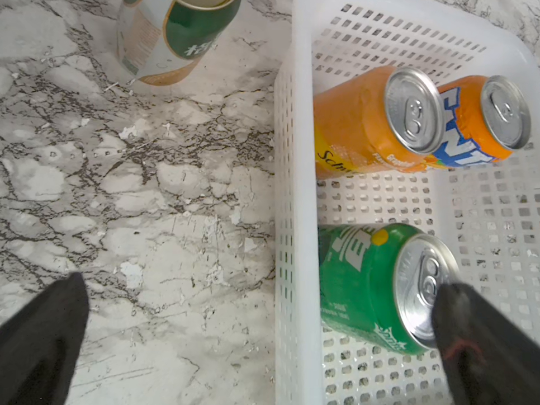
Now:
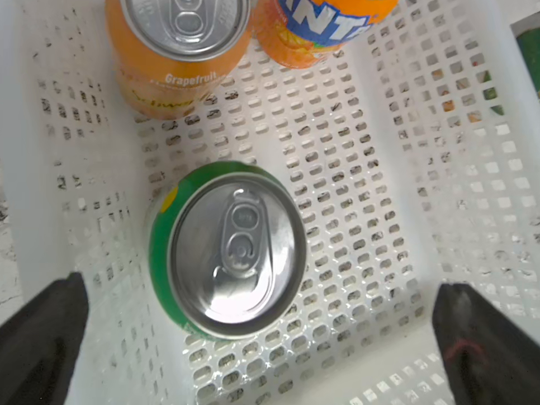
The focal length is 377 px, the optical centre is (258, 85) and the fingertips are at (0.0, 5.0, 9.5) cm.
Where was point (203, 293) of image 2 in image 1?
[403, 307]
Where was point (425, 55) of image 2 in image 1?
[498, 194]
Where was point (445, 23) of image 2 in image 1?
[520, 176]
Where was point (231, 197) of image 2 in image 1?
[428, 250]
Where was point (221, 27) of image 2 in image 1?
[428, 135]
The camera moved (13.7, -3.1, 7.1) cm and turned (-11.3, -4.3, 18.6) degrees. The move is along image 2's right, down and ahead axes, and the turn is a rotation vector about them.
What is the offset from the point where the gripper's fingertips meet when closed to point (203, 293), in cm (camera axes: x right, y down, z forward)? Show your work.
Match in image 1: (403, 307)
Lens distortion: small
Corrected for the turn = (403, 307) rotated by (11.3, 4.3, -18.6) degrees = (473, 166)
Disparity in x = 473 − 203 = 270 px
Pixels from centre = 473 − 258 = 215 px
Depth = (focal length × move right − pixels from centre × move ahead) / disparity = (377 × 13.7 − 215 × 7.1) / 270 = (5164.9 − 1526.5) / 270 = 3638.4 / 270 = 13.5 cm
Right of the camera ≈ -2.0 cm
Down from the camera ≈ 7.0 cm
Offset = (right, down, depth) − fingertips = (-2.0, 7.0, 13.5) − (0.0, 5.0, 9.5) = (-2.0, 2.0, 4.0) cm
Between the fingers? no
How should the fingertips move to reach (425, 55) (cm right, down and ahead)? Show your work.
Match in image 1: (498, 194)
Lens distortion: small
Corrected for the turn = (498, 194) rotated by (11.3, 4.3, -18.6) degrees = (546, 33)
Disparity in x = 546 − 425 = 121 px
Pixels from centre = 546 − 258 = 288 px
Depth = (focal length × move right − pixels from centre × move ahead) / disparity = (377 × 13.7 − 288 × 7.1) / 121 = (5164.9 − 2044.8) / 121 = 3120.1 / 121 = 25.8 cm
Right of the camera = (x − centre x) × depth / focal length = (425 − 258) × 25.8 / 377 = 11.4 cm
Down from the camera = (y − centre y) × depth / focal length = (55 − 85) × 25.8 / 377 = -2.1 cm
Offset = (right, down, depth) − fingertips = (11.4, -2.1, 25.8) − (0.0, 5.0, 9.5) = (11.4, -7.1, 16.3) cm
Between the fingers? no
